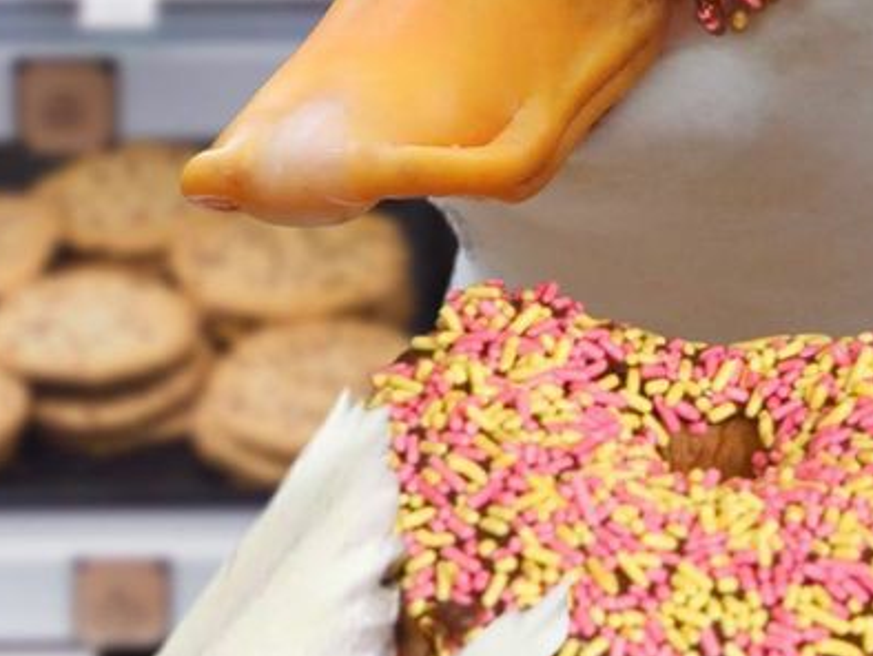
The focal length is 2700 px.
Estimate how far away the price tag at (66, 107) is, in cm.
217.0
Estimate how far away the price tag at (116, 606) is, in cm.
215.6
